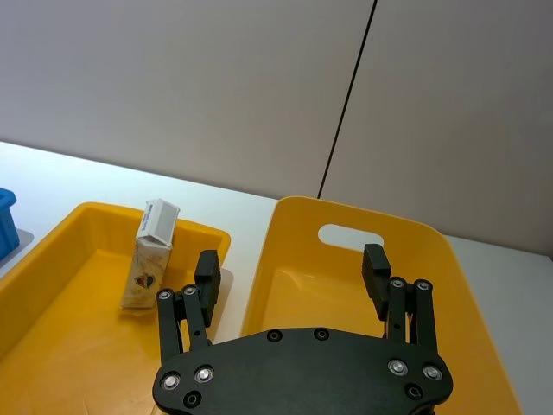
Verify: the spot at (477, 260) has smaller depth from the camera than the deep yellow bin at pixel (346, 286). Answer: No.
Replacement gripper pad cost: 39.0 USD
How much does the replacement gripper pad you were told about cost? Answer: The replacement gripper pad costs 39.0 USD.
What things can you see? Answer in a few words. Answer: Two yellow bins, a carton, part of a blue container, a white table, a wall, and the black gripper.
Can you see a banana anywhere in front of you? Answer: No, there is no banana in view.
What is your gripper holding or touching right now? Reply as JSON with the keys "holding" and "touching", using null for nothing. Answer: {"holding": null, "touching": null}
